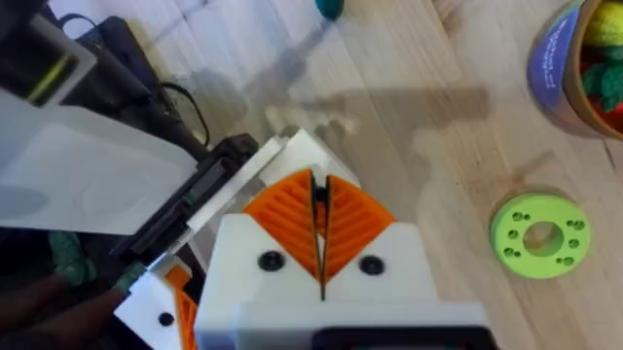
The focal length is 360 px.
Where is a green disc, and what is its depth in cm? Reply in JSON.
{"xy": [543, 262], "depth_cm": 35.6}
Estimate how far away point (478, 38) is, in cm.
34.5
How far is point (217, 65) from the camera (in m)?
0.382
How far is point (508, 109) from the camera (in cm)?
35.4
